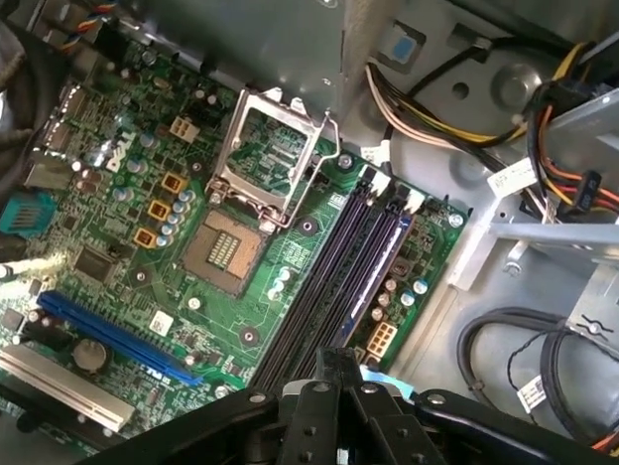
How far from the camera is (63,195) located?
0.785ft

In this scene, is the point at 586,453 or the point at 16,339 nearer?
the point at 586,453

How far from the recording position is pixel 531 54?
230 millimetres

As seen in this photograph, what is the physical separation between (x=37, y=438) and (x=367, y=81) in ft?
0.983

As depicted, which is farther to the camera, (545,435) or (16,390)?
(16,390)

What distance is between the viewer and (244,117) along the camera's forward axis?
21.2 centimetres

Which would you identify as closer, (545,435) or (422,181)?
(545,435)

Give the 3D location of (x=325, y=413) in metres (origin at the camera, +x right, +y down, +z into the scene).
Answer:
(0.004, 0.046, 0.098)

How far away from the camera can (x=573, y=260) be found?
205 millimetres

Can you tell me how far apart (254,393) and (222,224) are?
0.449ft

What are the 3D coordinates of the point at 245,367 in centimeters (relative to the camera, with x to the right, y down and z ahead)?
(-3.9, 8.2, 23.6)

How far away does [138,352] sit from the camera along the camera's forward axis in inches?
9.00

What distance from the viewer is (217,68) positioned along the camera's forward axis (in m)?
0.238

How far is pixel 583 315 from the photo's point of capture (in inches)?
7.18

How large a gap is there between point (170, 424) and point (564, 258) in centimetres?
21.2

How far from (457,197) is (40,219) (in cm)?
25.2

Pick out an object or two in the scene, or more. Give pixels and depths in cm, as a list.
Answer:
- bare processor socket (246, 250): 23.2 cm

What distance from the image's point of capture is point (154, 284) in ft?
0.780
